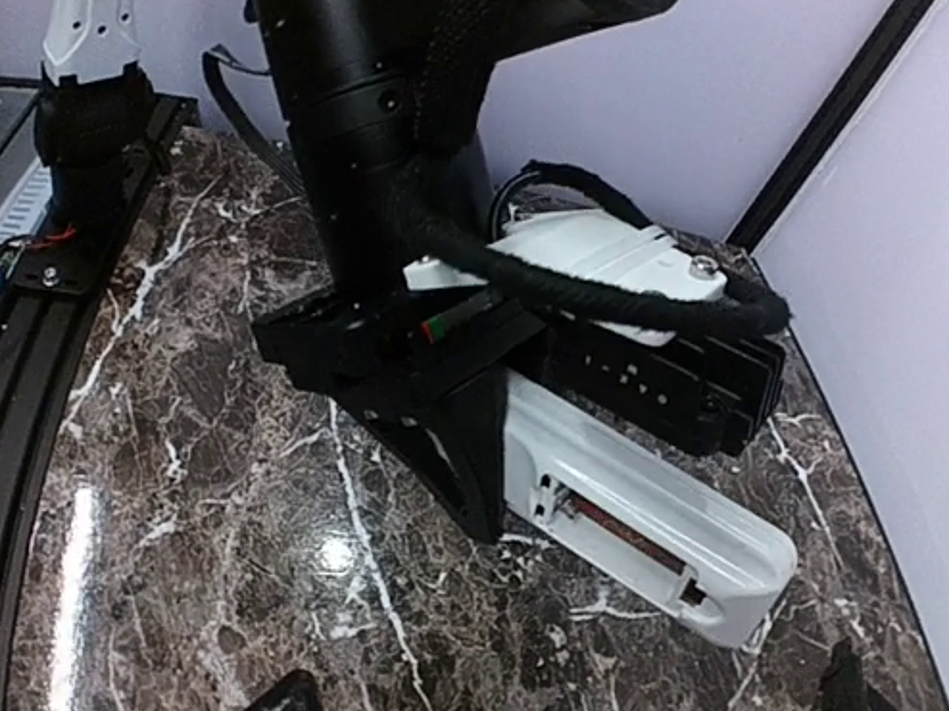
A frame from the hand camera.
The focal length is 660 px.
Question: how long is the remote control
Answer in m. No need to be exact.
Answer: 0.09

